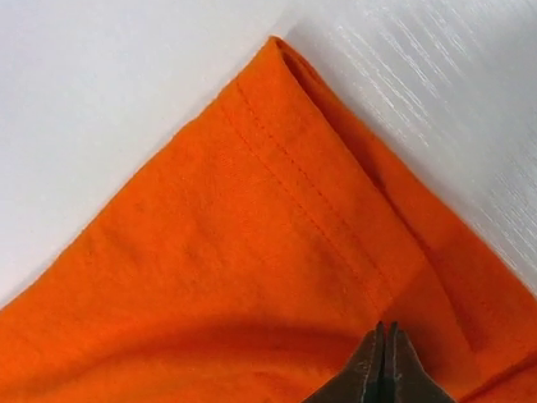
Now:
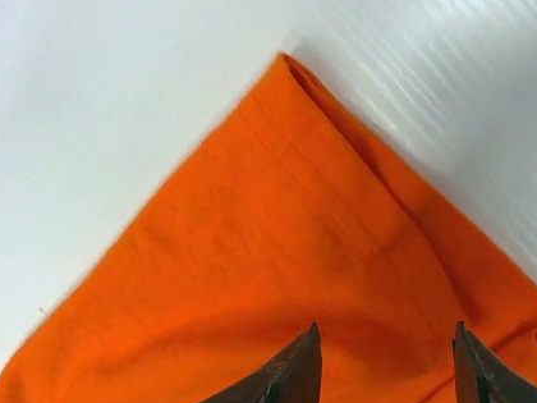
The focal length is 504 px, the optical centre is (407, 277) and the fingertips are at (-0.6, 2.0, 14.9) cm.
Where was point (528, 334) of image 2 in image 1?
out of view
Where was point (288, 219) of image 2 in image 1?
[272, 230]
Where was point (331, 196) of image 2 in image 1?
[324, 207]
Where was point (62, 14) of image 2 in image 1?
out of view
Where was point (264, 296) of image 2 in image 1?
[240, 313]
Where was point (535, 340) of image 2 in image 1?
out of view
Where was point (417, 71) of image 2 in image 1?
[418, 61]
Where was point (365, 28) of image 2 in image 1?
[363, 9]
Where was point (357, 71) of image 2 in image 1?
[357, 60]
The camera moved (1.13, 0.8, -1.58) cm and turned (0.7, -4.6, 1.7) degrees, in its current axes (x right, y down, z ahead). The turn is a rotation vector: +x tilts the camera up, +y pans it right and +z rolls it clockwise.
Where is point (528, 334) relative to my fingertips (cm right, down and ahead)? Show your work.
Same point in image 1: out of view, so can't triangulate
Estimated depth: about 16.7 cm
Right of the camera = (x - centre x) * depth / focal length = (528 - 407) * 16.7 / 504 = 4.0 cm
Down from the camera = (y - centre y) * depth / focal length = (334 - 277) * 16.7 / 504 = 1.9 cm
Offset = (right, down, depth) - fingertips = (4.0, 1.9, 16.7) - (-0.6, 2.0, 14.9) = (4.6, -0.1, 1.8) cm
Between the fingers? maybe
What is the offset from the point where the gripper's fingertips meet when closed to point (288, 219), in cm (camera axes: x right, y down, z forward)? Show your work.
Same point in image 1: (272, 230)
Lens distortion: small
Corrected for the turn = (272, 230) rotated by (-0.7, 4.6, -1.7) degrees = (313, 240)
Parallax in x = 313 - 288 = 25 px
Pixels from centre = 313 - 407 = -94 px
Depth = (focal length * move right - pixels from centre * move ahead) / parallax = (504 * 1.13 - (-94) * (-1.58)) / 25 = (569.52 - 148.52) / 25 = 421 / 25 = 16.8 cm
Right of the camera = (x - centre x) * depth / focal length = (288 - 407) * 16.8 / 504 = -4.0 cm
Down from the camera = (y - centre y) * depth / focal length = (219 - 277) * 16.8 / 504 = -1.9 cm
Offset = (right, down, depth) - fingertips = (-4.0, -1.9, 16.8) - (-0.6, 2.0, 14.9) = (-3.4, -3.9, 1.9) cm
Between the fingers? no
